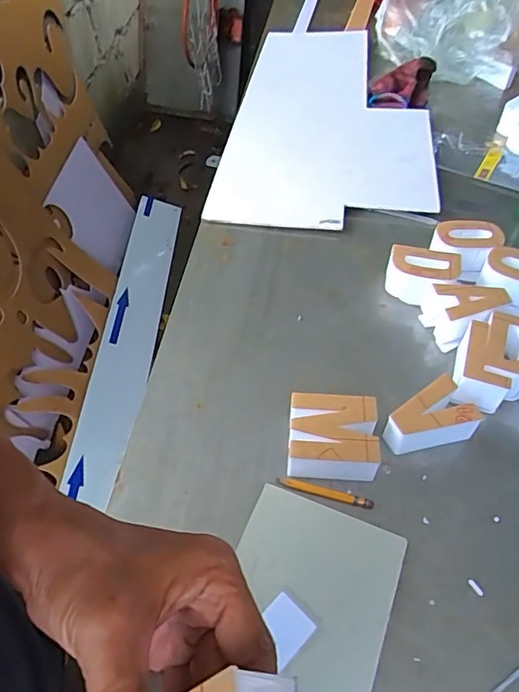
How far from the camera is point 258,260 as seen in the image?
70.0 cm

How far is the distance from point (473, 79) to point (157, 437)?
3.134 ft

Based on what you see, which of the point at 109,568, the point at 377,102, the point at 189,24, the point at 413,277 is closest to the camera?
the point at 109,568

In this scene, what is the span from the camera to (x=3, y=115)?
4.168ft

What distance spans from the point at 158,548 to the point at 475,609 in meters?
0.33

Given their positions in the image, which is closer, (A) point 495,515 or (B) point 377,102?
(A) point 495,515

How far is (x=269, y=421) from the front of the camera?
53.8 cm

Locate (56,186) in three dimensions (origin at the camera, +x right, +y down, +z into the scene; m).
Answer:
(-0.609, -0.478, 1.557)

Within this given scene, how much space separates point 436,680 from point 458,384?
0.26m

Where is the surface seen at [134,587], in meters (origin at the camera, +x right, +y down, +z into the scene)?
(-0.051, 0.098, 0.211)

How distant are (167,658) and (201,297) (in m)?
0.46

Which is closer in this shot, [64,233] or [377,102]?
[377,102]

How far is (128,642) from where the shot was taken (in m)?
0.20

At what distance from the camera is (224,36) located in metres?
2.24

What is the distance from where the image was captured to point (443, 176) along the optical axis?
2.740 feet

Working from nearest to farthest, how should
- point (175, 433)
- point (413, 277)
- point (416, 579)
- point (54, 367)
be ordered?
point (416, 579) < point (175, 433) < point (413, 277) < point (54, 367)

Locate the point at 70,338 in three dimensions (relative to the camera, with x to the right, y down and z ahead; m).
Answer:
(-0.534, -0.020, 1.467)

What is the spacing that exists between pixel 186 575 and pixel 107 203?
1647 mm

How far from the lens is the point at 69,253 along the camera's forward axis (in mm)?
1535

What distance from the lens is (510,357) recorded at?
0.56 metres

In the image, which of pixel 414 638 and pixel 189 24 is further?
pixel 189 24

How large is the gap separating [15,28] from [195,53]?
748 mm

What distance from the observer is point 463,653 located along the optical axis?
1.354 feet
